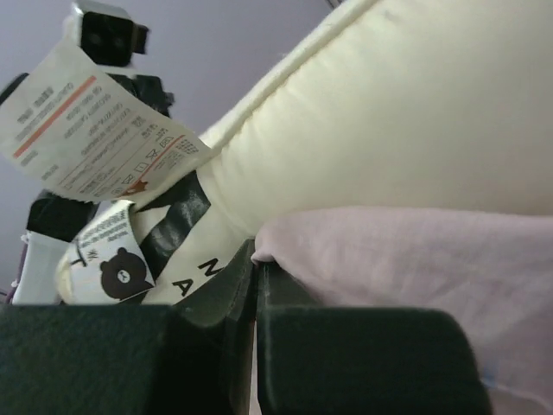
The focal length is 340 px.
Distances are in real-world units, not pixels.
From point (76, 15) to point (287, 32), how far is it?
2.061 feet

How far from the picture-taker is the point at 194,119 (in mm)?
792

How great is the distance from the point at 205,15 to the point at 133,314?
31.94 inches

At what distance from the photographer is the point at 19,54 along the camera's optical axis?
63.0 centimetres

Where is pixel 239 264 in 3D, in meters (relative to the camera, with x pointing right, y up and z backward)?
(-0.011, -0.020, -0.112)

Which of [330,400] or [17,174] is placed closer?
[330,400]

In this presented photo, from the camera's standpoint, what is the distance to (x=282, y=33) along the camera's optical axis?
0.786 metres

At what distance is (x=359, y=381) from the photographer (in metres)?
0.029

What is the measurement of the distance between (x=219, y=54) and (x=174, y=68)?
10.5 centimetres

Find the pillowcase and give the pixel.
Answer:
(389, 251)

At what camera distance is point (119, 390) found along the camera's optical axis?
2.9cm

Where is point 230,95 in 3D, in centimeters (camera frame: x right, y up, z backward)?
(-10.4, 26.1, -79.8)

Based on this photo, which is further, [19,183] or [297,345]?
[19,183]

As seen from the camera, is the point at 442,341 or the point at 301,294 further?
the point at 301,294

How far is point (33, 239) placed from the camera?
1.233ft

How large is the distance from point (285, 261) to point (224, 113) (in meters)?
0.741

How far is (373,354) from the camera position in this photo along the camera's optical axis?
0.100 ft

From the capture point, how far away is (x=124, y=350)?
31 mm
